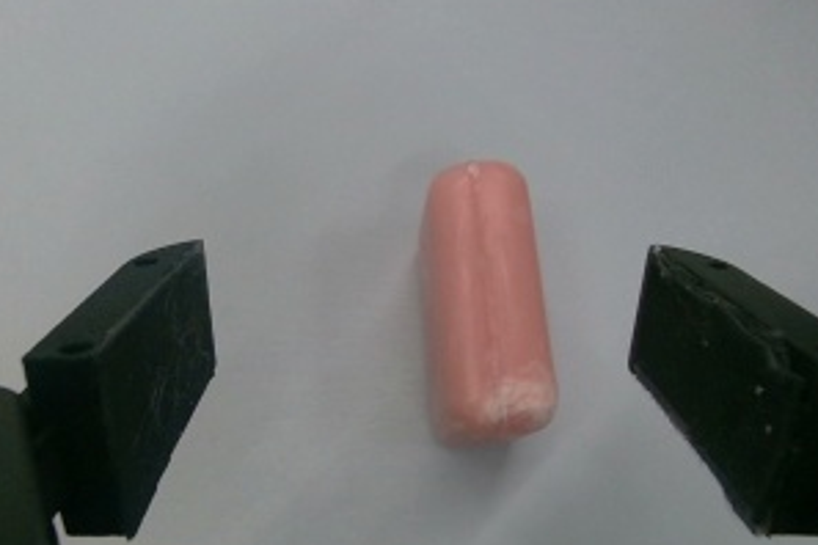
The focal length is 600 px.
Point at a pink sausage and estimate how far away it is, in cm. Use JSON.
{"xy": [488, 326], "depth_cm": 15.5}
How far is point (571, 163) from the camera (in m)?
0.230
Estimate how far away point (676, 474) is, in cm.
19.4
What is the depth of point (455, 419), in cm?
15.3
